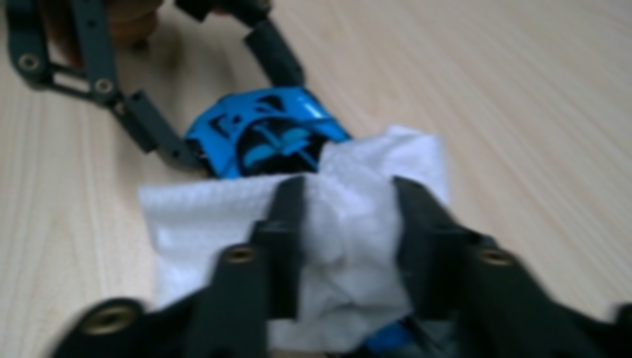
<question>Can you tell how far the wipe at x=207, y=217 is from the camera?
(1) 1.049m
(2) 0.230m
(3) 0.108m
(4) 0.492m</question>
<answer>(3)</answer>
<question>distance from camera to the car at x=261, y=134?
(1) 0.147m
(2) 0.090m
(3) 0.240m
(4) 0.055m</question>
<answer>(1)</answer>
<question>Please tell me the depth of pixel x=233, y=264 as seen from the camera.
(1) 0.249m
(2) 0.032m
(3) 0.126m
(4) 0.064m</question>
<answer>(4)</answer>
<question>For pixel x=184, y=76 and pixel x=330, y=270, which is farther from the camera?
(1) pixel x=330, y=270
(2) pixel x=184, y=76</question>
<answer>(2)</answer>
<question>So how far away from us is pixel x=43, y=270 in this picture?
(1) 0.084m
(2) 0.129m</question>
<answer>(2)</answer>
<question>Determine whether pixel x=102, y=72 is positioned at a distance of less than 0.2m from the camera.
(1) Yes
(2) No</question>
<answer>(1)</answer>
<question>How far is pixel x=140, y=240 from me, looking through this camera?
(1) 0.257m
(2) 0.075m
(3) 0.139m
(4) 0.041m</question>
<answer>(3)</answer>
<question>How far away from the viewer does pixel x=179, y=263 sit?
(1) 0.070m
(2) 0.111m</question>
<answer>(2)</answer>
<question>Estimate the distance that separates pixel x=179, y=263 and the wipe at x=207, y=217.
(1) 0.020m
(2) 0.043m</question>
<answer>(1)</answer>
